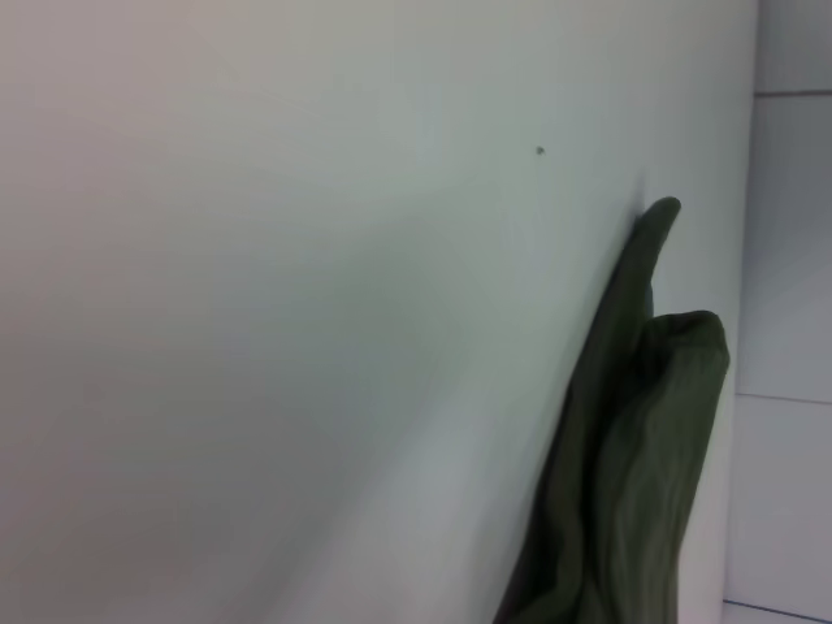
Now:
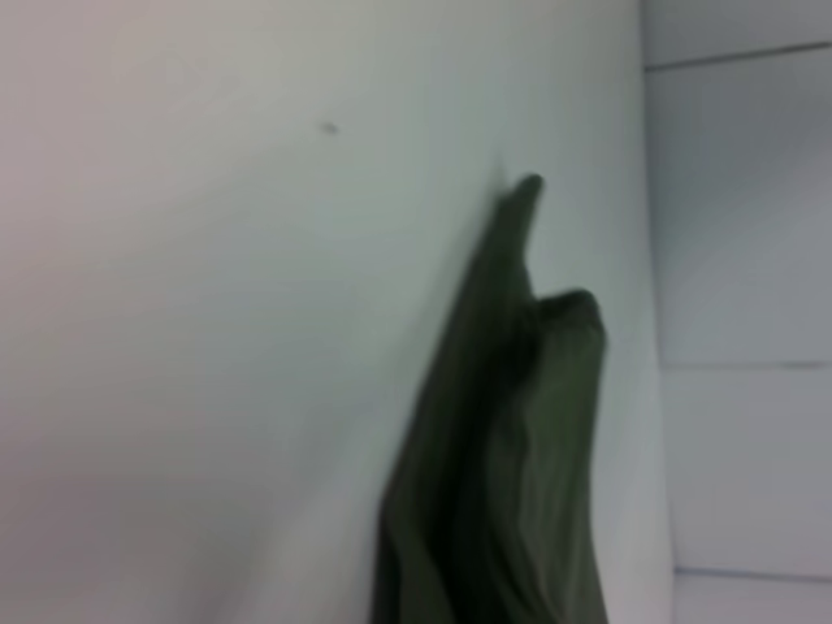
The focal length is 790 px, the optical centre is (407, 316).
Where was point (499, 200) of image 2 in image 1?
[635, 220]
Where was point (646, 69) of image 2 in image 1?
[756, 95]
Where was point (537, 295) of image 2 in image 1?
[655, 312]
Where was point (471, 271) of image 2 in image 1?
[609, 284]
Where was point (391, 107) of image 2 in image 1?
[576, 133]
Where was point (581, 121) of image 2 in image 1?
[701, 146]
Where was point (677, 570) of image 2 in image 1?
[726, 600]
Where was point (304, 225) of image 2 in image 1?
[514, 235]
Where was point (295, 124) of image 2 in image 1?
[519, 148]
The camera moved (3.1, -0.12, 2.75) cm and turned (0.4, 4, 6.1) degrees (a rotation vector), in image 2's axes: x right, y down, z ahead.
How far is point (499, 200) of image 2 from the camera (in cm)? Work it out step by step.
In image 1: (635, 220)
Lens distortion: small
Corrected for the turn = (635, 220) rotated by (-0.4, -4, -6.1) degrees = (565, 207)
Disparity in x = 565 - 499 = 66 px
Pixels from centre = 565 - 407 = 158 px
Depth = (focal length * move right - pixels from centre * move ahead) / disparity = (790 * 3.1 - 158 * 2.75) / 66 = (2449 - 434.5) / 66 = 2014.5 / 66 = 30.5 cm
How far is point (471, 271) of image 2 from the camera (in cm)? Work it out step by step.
In image 1: (609, 284)
Lens distortion: small
Corrected for the turn = (609, 284) rotated by (-0.4, -4, -6.1) degrees = (547, 272)
Disparity in x = 547 - 471 = 76 px
Pixels from centre = 547 - 407 = 140 px
Depth = (focal length * move right - pixels from centre * move ahead) / disparity = (790 * 3.1 - 140 * 2.75) / 76 = (2449 - 385) / 76 = 2064 / 76 = 27.2 cm
